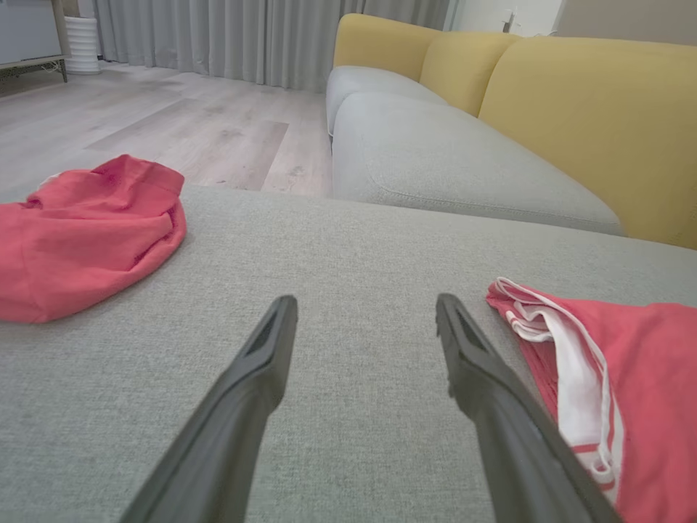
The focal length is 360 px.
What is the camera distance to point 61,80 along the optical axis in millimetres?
2360

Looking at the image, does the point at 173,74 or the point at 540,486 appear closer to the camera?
the point at 540,486

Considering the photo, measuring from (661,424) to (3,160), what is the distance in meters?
1.805

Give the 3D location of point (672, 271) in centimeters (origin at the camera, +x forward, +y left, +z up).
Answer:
(39.9, -39.1, -1.1)

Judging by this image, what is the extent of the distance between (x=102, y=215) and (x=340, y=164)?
0.778m

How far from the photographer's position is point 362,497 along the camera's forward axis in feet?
0.521

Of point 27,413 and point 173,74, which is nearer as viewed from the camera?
point 27,413

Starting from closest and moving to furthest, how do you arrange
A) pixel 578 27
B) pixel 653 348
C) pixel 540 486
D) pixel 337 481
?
pixel 540 486
pixel 337 481
pixel 653 348
pixel 578 27

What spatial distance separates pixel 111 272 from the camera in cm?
23.8

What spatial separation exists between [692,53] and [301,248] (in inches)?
35.93

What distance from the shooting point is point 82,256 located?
0.754 feet

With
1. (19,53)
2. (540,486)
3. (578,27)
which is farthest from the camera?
(19,53)

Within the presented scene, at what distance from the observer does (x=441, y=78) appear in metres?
2.077

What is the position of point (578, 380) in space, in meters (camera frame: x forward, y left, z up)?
(0.183, -0.125, -0.065)

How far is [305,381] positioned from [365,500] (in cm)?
6.9

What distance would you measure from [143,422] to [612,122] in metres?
1.044

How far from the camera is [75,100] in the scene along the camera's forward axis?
6.584ft

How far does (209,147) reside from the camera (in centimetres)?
167.3

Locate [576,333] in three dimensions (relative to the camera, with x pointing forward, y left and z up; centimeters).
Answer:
(20.7, -13.9, -4.4)

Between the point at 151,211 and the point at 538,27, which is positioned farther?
the point at 538,27

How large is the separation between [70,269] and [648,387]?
358 mm

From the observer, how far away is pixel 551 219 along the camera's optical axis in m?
0.646

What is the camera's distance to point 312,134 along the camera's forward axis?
212.7 cm
